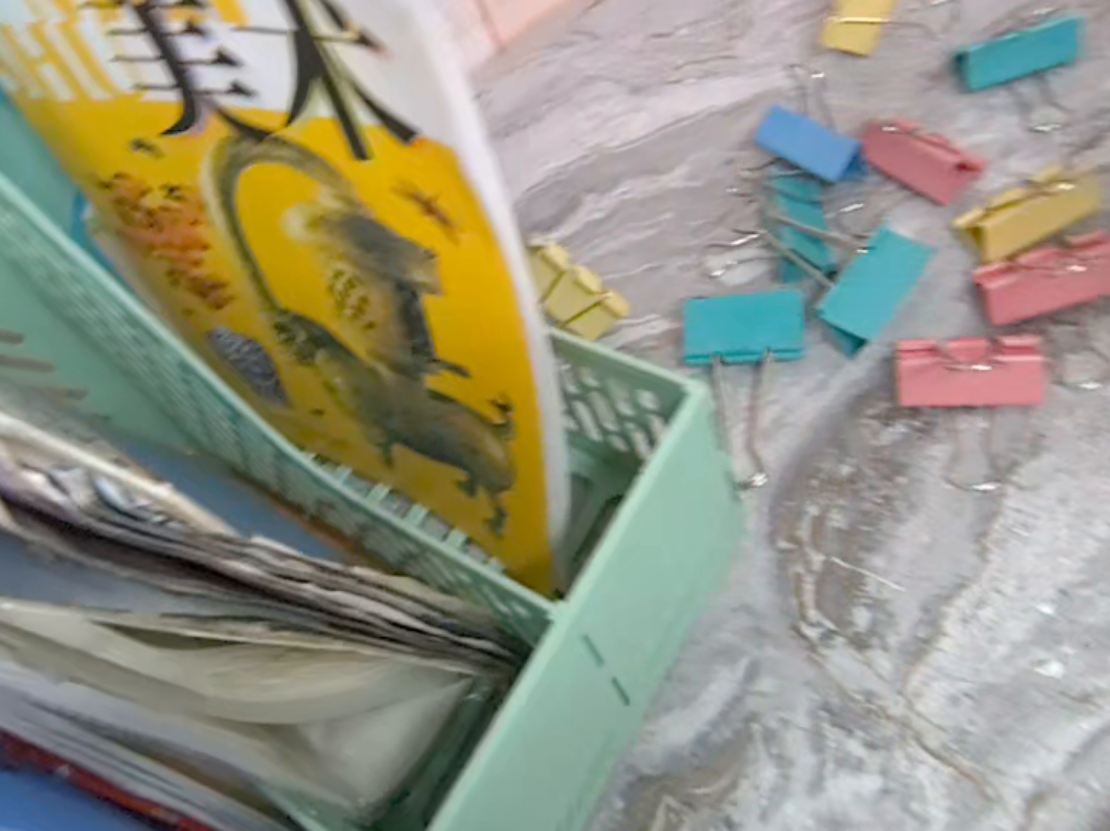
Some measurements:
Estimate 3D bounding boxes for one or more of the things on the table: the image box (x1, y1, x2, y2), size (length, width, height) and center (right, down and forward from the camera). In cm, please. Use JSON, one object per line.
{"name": "red binder clip", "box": [896, 336, 1047, 408], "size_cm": [4.8, 2.3, 1.9], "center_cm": [15.5, -1.7, 36.3]}
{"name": "yellow binder clip", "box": [953, 170, 1103, 263], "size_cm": [5.2, 2.0, 1.9], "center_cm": [19.2, -7.6, 38.8]}
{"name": "red binder clip", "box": [860, 120, 986, 204], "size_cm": [4.8, 2.2, 1.9], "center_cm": [16.0, -10.5, 41.9]}

